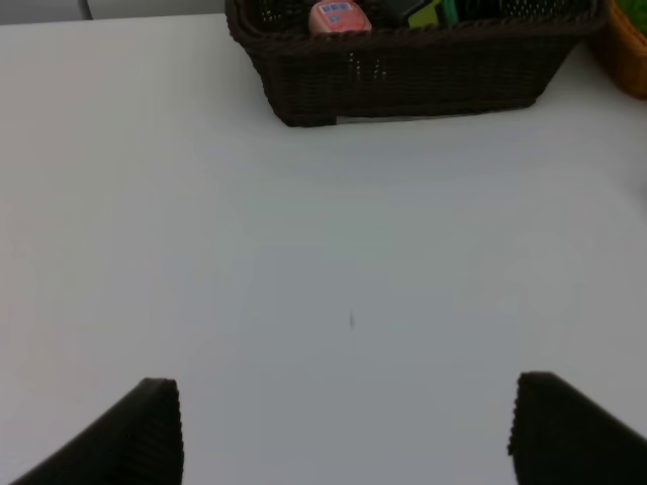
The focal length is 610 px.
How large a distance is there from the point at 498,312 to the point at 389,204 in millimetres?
122

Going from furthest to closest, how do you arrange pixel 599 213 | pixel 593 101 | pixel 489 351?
1. pixel 593 101
2. pixel 599 213
3. pixel 489 351

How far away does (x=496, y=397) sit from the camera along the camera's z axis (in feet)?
1.308

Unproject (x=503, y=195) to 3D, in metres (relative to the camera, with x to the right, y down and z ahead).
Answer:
(0.148, -0.036, 0.502)

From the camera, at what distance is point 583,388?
0.403 m

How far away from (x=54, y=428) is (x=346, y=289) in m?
0.211

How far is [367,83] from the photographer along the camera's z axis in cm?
51.0

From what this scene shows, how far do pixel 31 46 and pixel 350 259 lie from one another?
1.306 feet

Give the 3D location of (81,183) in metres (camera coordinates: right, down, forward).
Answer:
(-0.197, -0.046, 0.508)

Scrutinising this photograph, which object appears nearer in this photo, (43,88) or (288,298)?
(288,298)

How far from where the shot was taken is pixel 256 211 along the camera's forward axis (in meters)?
0.491

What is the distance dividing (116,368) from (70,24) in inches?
15.64

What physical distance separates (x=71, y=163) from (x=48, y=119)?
6.1cm

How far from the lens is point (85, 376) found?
16.03 inches

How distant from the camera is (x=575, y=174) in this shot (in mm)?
516

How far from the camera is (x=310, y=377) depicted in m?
0.407

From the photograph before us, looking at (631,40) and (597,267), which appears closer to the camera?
(597,267)

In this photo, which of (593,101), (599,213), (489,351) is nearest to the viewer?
(489,351)

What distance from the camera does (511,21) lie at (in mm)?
476

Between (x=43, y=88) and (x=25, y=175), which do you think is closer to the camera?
(x=25, y=175)

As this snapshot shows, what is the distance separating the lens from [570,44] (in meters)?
0.496

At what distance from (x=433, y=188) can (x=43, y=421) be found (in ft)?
1.082

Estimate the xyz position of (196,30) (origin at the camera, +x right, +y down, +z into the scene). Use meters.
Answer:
(-0.127, -0.212, 0.629)
